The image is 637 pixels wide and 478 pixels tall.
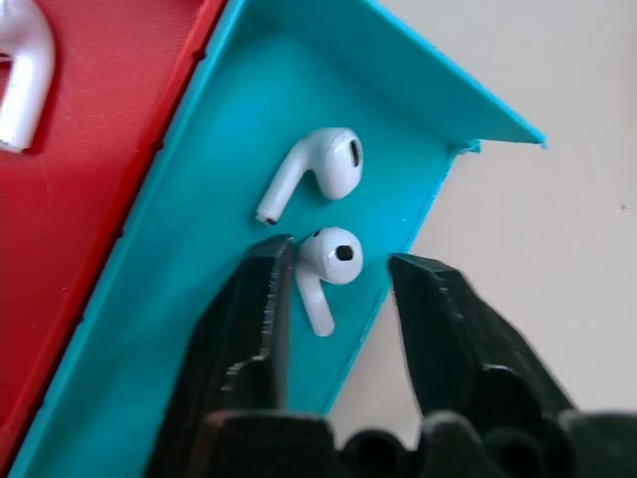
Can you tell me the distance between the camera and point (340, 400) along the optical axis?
0.13m

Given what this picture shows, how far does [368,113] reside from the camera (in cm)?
11.6

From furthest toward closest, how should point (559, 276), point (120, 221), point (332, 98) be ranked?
point (559, 276)
point (332, 98)
point (120, 221)

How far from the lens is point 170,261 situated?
0.337 ft

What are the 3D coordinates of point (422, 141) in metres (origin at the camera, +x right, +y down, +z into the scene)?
(0.034, -0.031, 0.123)

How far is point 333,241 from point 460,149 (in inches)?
2.20

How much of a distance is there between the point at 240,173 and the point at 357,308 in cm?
5.5

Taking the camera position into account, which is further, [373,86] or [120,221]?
[373,86]

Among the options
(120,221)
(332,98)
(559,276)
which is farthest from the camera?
(559,276)

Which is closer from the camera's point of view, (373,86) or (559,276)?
(373,86)

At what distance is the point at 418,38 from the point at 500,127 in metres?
0.04

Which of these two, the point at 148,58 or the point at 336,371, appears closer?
the point at 148,58

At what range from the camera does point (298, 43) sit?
10.3 centimetres

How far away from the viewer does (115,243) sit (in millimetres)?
84

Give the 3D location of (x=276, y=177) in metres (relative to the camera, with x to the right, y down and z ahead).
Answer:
(-0.010, -0.016, 0.105)

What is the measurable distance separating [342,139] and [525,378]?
6.6cm

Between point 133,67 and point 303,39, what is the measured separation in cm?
4.2

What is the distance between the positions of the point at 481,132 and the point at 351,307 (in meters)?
0.06

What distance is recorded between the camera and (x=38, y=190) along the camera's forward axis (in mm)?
91

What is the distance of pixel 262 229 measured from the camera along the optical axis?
0.10 metres

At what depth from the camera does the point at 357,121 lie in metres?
0.12

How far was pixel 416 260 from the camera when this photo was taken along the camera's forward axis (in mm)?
93

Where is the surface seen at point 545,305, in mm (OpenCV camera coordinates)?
(90, 26, 151)
